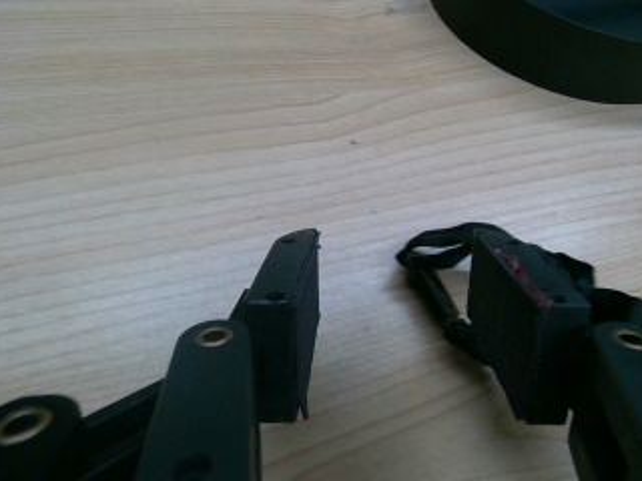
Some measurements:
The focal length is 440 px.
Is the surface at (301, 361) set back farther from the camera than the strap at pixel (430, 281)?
no

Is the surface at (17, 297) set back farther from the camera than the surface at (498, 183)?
no

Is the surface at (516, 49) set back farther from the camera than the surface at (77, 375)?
yes

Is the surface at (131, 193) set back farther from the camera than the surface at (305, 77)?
no

